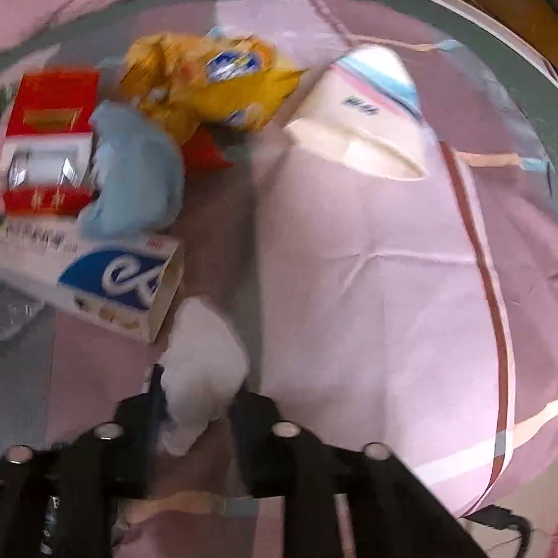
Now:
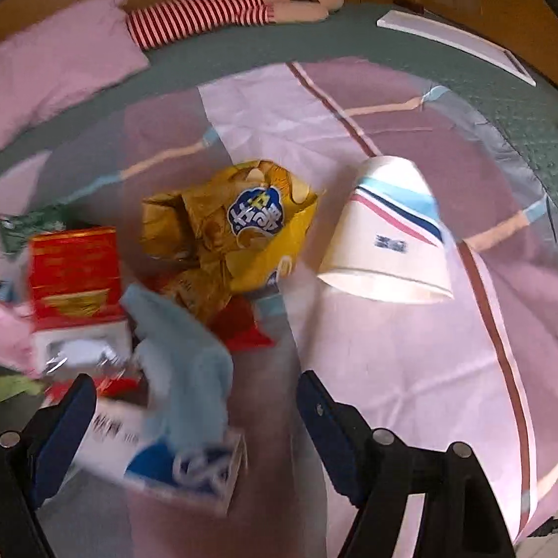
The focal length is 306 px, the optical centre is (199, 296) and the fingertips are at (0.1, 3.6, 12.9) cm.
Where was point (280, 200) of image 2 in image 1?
[261, 64]
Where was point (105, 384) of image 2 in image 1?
[59, 197]
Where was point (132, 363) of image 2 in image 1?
[89, 178]
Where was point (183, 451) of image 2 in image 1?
[117, 260]
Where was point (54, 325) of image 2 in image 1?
[23, 136]
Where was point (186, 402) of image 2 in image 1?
[121, 183]
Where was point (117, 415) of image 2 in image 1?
[63, 229]
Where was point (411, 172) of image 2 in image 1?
[395, 65]
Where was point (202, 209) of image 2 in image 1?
[180, 53]
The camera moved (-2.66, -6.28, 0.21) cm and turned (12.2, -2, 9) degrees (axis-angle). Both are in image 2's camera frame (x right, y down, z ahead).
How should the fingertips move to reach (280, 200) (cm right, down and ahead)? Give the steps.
In image 1: (261, 64)
Lens distortion: too large to triangulate
Estimated depth ≈ 18.2 cm
Right of the camera ≈ 5.1 cm
Down from the camera ≈ -6.1 cm
Offset = (right, down, depth) - fingertips = (5.1, -6.1, 18.2) - (0.1, 3.6, 12.9) = (5.0, -9.7, 5.3) cm
Would closing now pinch that exact spot? no
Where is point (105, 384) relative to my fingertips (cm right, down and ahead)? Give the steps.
In image 1: (59, 197)
Lens distortion: too large to triangulate
Estimated depth ≈ 16.7 cm
Right of the camera ≈ -5.5 cm
Down from the camera ≈ 5.1 cm
Offset = (right, down, depth) - fingertips = (-5.5, 5.1, 16.7) - (0.1, 3.6, 12.9) = (-5.6, 1.5, 3.8) cm
Would closing now pinch that exact spot? no
